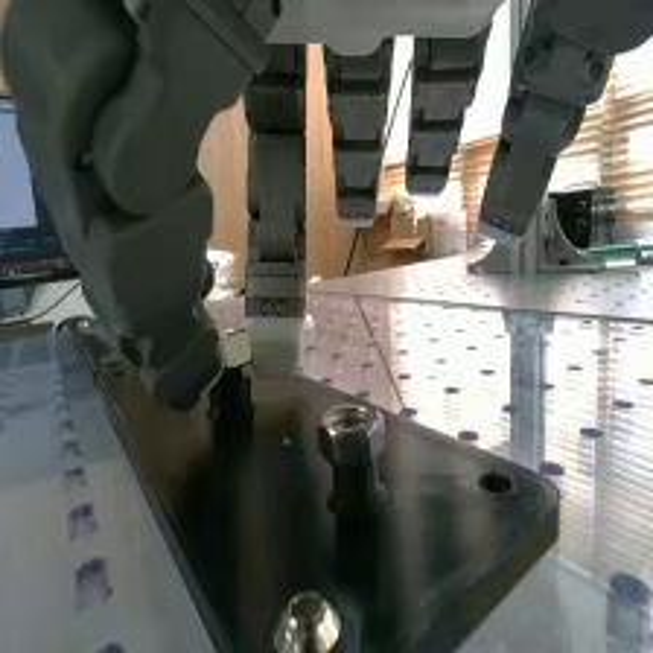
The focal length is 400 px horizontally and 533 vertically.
[request] Which way would you flick the large monitor at x=30, y=246, right or left from the camera's view, to shrink its gap to the small grey knob at x=310, y=625? Format: JSON
[reply] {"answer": "right"}
[request] Suppose the image is mirrored across its vertical midline. Is the large monitor at x=30, y=246 then right or left of centre? Format: JSON
[reply] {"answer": "right"}
[request] Towing the large monitor at x=30, y=246 and the larger nut at x=351, y=432 away from the lens together, is the large monitor at x=30, y=246 the trailing one? Format: JSON
[reply] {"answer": "no"}
[request] If a printer prints this photo starting from its top edge, which of the larger nut at x=351, y=432 or the small grey knob at x=310, y=625 gets printed first? Format: JSON
[reply] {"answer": "the larger nut"}
[request] To make 'the larger nut at x=351, y=432 is ___ the camera than the large monitor at x=30, y=246' false, which would you put in the blank, farther from or closer to? Format: JSON
[reply] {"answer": "farther from"}
